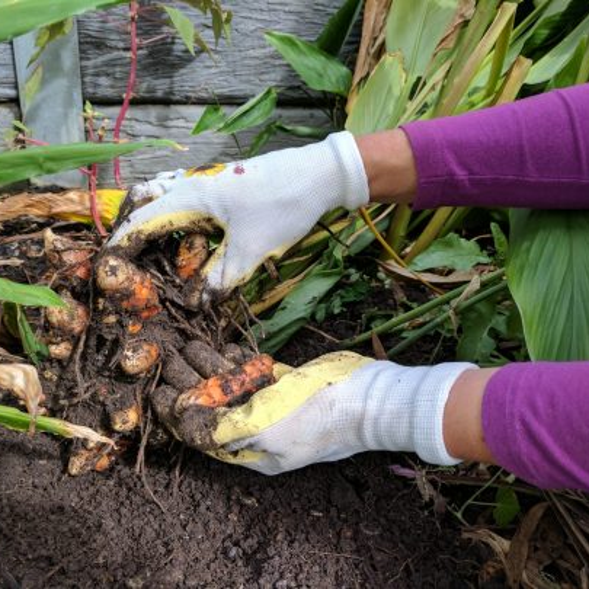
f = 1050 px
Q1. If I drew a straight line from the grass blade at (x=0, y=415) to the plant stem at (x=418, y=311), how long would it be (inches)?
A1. 15 in

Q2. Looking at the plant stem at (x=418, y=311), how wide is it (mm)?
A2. 8 mm

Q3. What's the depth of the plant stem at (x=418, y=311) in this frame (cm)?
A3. 90 cm

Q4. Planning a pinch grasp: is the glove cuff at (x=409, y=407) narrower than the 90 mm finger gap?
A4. yes

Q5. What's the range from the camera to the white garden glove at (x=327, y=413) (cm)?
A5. 78 cm

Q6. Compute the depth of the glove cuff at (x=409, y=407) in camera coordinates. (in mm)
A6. 756 mm

